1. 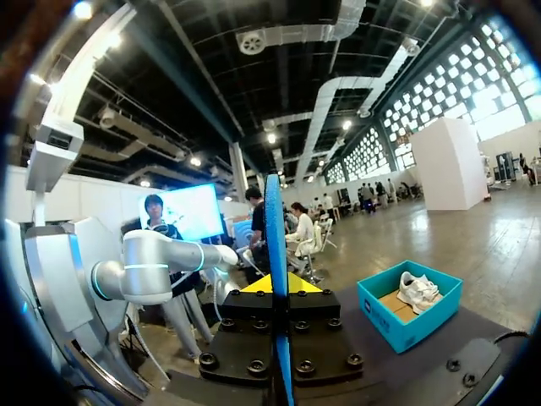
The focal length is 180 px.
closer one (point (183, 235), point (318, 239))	Point (183, 235).
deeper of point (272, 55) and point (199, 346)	Point (272, 55).
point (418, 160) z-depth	15 feet.
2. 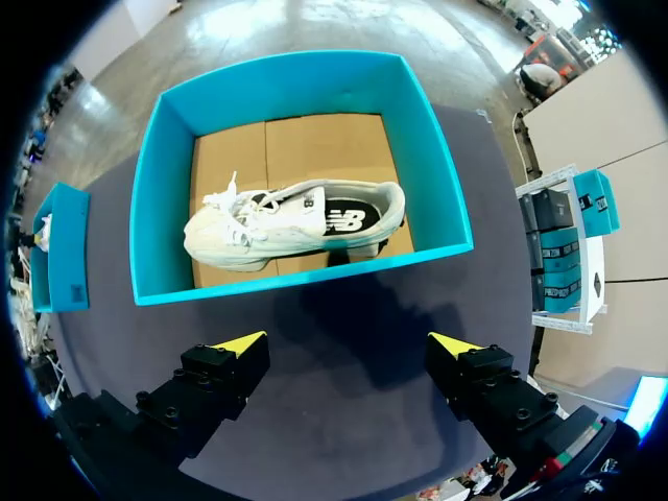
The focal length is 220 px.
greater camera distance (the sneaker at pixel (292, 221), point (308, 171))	Point (308, 171).
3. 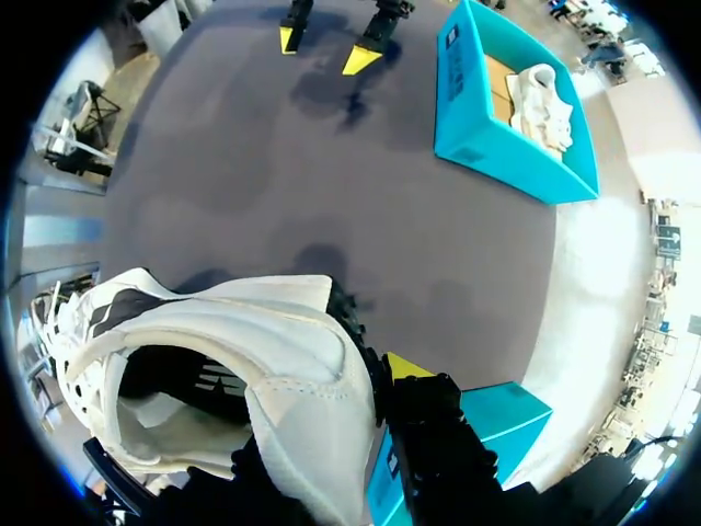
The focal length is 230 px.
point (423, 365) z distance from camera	1 foot.
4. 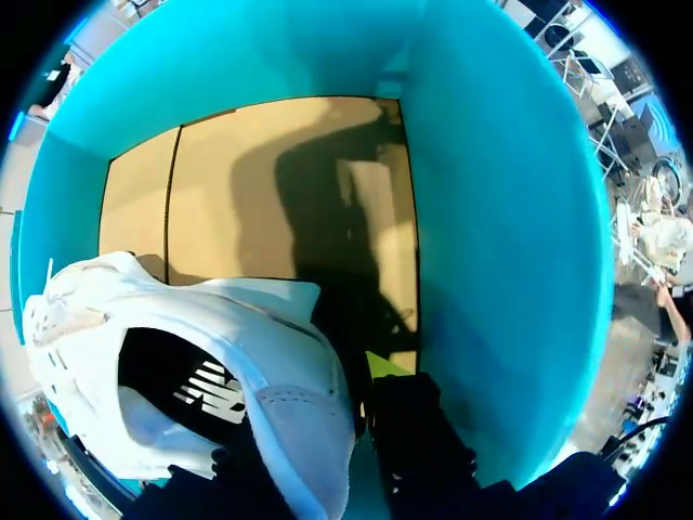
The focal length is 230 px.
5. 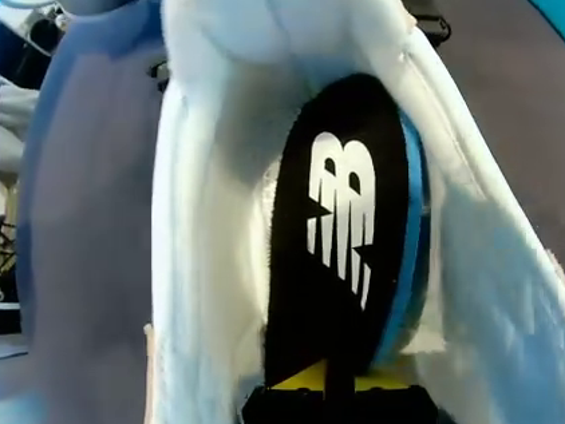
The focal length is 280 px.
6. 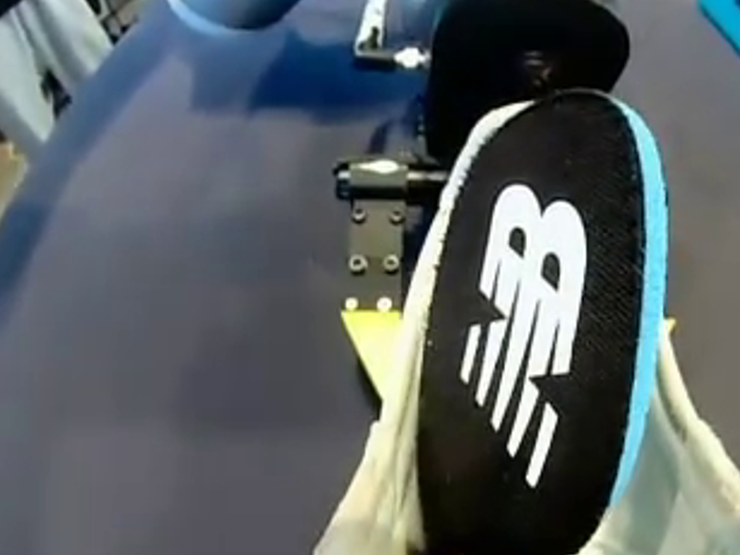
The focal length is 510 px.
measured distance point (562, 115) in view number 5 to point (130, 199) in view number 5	1 foot.
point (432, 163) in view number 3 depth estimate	1 foot.
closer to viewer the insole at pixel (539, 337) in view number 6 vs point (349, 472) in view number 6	The insole at pixel (539, 337) in view number 6.
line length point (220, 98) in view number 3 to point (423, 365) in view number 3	2 feet.
